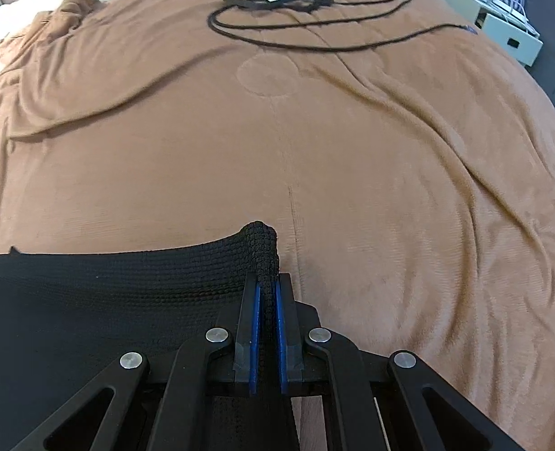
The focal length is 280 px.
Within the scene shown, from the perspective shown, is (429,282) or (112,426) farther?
(429,282)

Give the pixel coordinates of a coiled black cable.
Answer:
(293, 10)

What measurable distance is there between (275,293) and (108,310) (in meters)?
0.10

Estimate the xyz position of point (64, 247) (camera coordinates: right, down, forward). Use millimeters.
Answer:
(-161, 19, 173)

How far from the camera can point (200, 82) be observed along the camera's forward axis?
23.2 cm

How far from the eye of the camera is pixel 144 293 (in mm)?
138

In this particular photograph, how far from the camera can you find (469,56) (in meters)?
0.23

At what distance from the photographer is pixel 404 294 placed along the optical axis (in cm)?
15.5

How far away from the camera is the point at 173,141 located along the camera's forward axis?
207 millimetres

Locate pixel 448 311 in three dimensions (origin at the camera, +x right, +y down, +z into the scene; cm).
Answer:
(10.5, 5.4, 14.7)

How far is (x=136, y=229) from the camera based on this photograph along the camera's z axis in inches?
7.00

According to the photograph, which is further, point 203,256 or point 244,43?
point 244,43

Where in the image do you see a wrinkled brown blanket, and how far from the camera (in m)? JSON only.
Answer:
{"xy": [316, 158], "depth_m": 0.197}

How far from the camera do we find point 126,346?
0.436ft

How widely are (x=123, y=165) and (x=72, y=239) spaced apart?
0.07 metres

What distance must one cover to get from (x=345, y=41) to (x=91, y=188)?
28.2cm

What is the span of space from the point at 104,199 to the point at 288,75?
0.19 meters

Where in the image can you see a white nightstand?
(492, 18)

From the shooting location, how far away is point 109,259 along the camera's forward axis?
141mm

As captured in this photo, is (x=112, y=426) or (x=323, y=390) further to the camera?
(x=323, y=390)
